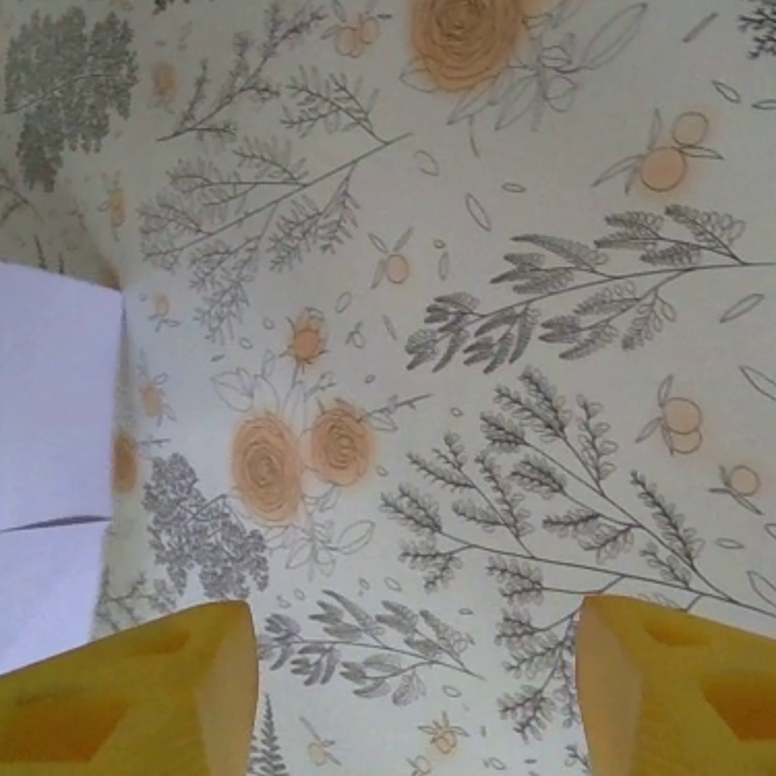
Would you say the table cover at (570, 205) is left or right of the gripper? Right.
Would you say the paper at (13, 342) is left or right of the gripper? Left.
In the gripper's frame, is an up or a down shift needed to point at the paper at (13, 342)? Down.
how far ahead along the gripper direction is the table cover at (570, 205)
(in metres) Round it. 0.14 metres.
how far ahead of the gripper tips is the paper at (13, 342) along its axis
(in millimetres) 214 millimetres.
